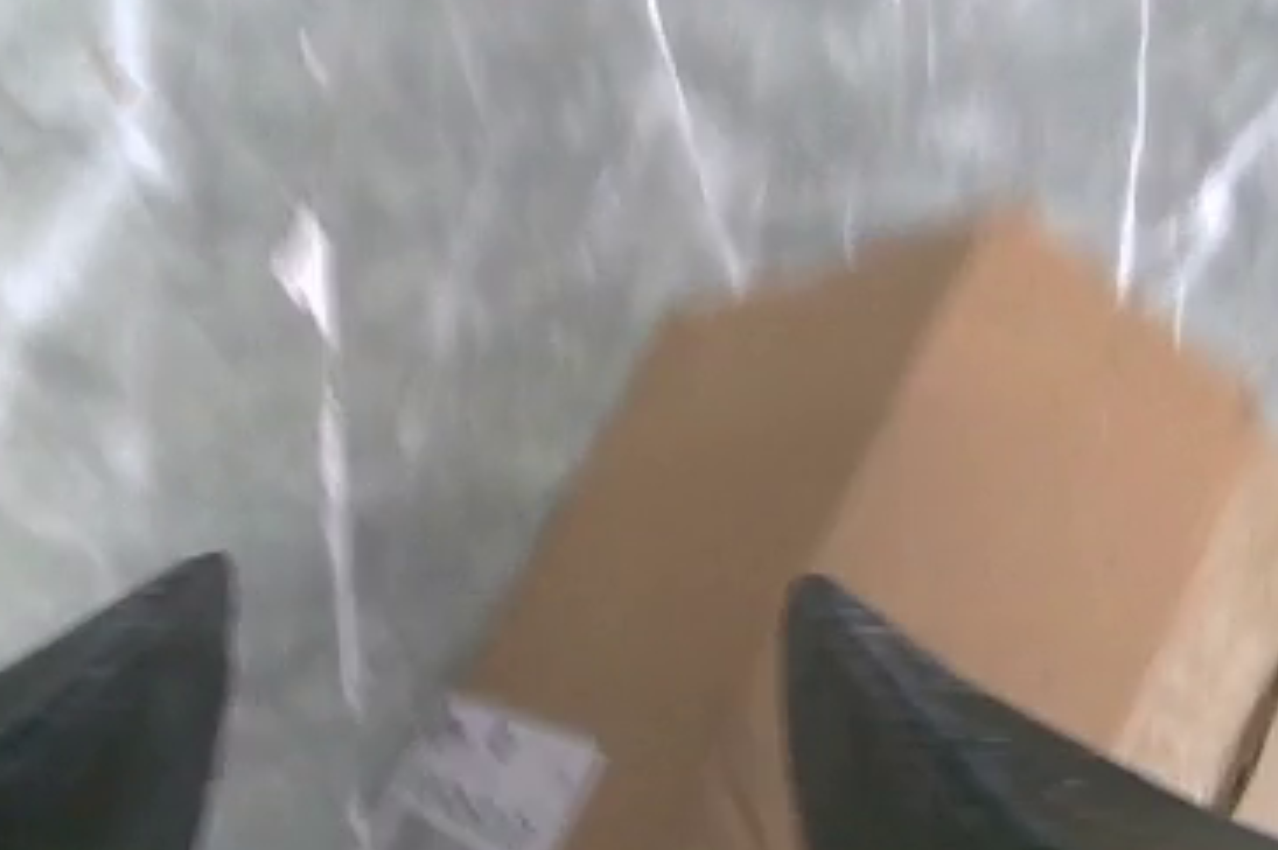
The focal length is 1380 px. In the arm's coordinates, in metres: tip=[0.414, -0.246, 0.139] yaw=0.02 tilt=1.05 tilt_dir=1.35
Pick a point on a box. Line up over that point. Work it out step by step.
Box: at (940, 425)
Spot straight below the gripper: (285, 597)
Error right in the image ≈ 0.069 m
Error up in the image ≈ 0.025 m
Image right, in the arm's axes = (cos(yaw), sin(yaw)) = (cos(0.02), sin(0.02)) = (1.000, 0.020)
Image up, in the arm's axes = (-sin(yaw), cos(yaw)) = (-0.020, 1.000)
Move = error right * image right + error up * image up = 0.069 * (1.000, 0.020) + 0.025 * (-0.020, 1.000) = (0.069, 0.026) m
Goal = tip + move = (0.414, -0.246) + (0.069, 0.026) = (0.483, -0.220) m
Distance to move = sqrt(0.069^2 + 0.026^2) = 0.074 m
Lined up before moving (within 0.02 m)? 0.074 >= 0.02, so no
